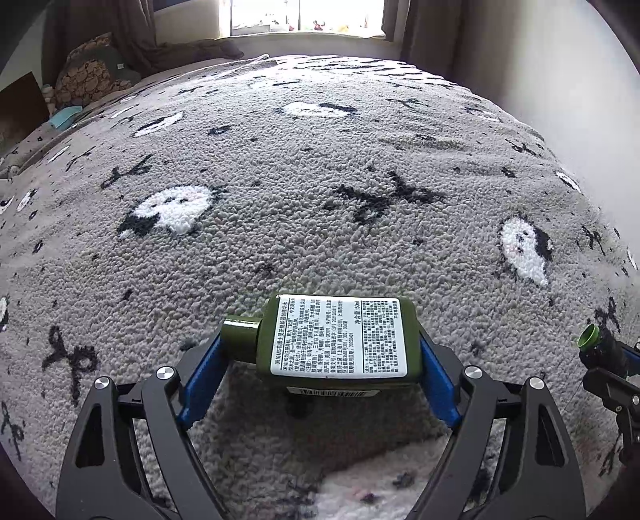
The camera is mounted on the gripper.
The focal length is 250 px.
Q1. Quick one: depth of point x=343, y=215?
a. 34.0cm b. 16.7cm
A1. b

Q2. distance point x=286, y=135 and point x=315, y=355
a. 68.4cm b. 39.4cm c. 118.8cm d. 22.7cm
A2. d

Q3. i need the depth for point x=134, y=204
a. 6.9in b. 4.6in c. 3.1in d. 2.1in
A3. a

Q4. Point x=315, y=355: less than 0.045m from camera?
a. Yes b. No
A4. b

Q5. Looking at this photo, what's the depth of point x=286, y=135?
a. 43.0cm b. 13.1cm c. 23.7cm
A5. c

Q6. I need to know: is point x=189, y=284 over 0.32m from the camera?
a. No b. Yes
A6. a

